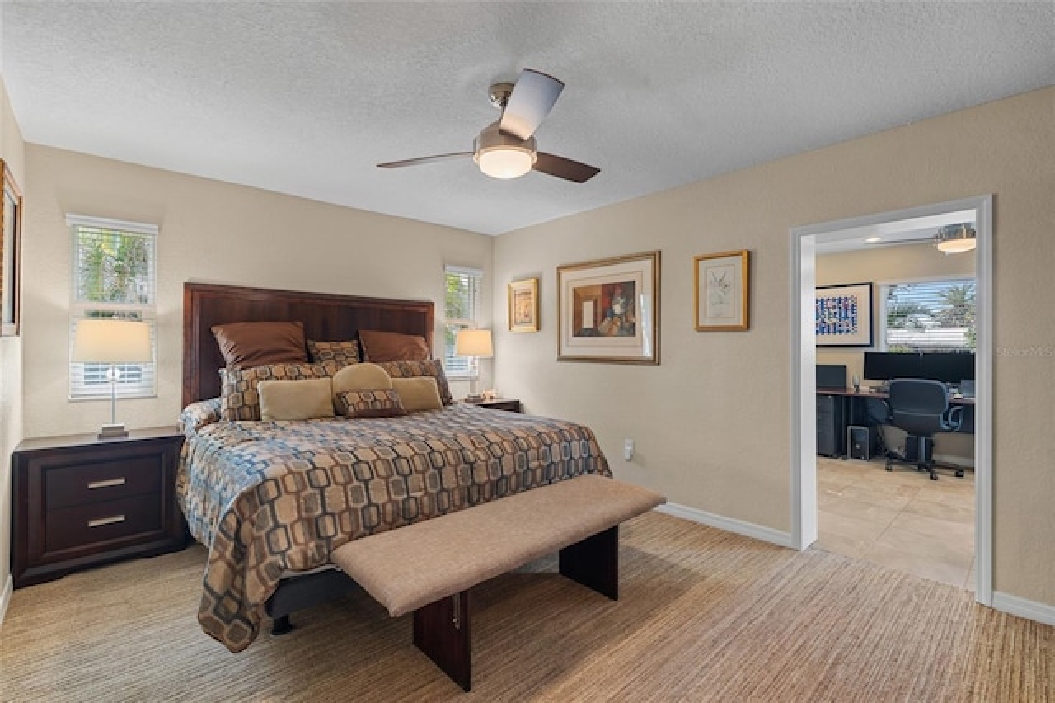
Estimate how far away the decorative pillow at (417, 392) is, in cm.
365.0
